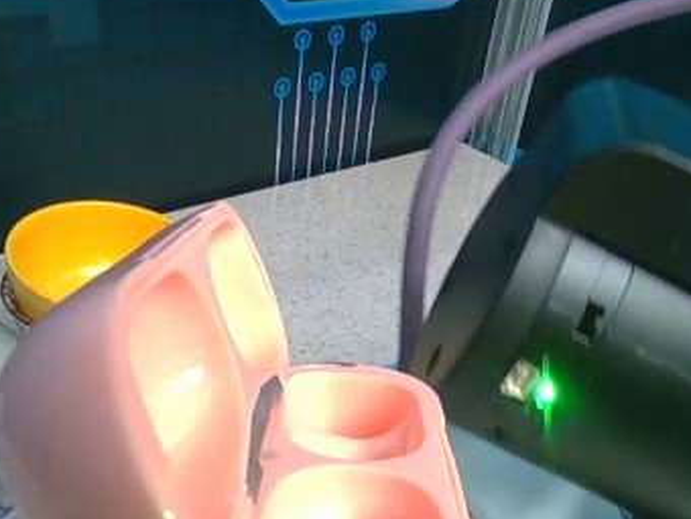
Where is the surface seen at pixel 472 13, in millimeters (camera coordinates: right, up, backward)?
(124, 241, -791)

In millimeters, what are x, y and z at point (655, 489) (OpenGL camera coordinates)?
(53, -40, -136)

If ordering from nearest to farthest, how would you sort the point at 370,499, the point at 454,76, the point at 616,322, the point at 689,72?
the point at 370,499 < the point at 616,322 < the point at 689,72 < the point at 454,76

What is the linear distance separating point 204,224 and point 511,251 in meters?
0.06

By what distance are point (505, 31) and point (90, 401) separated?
0.81 meters

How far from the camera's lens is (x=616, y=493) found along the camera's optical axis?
14.0 centimetres

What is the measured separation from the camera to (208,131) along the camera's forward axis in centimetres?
64.9

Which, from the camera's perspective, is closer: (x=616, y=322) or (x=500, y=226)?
(x=616, y=322)

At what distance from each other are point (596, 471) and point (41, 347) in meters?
0.10

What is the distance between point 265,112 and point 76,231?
0.834ft

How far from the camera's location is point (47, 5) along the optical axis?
0.52 m

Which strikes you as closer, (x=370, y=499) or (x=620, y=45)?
(x=370, y=499)

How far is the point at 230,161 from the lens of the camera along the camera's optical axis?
2.221 ft

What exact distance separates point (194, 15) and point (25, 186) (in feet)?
0.58

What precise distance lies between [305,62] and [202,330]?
634 mm

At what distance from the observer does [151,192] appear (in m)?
0.64

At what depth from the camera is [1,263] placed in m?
0.55

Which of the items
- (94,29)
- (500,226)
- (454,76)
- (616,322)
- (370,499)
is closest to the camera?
(370,499)

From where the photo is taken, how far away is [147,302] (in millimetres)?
68

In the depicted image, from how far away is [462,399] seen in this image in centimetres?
13.4

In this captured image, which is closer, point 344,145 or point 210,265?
point 210,265

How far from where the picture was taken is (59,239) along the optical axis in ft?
1.51

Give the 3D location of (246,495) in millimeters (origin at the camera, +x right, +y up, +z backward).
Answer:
(-9, -20, -67)
